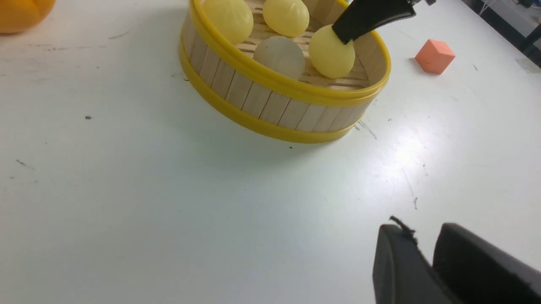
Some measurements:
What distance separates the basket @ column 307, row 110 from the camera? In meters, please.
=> 0.35
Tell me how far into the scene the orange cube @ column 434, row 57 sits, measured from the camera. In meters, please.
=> 0.57
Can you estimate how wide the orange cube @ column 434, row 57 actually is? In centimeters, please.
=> 5
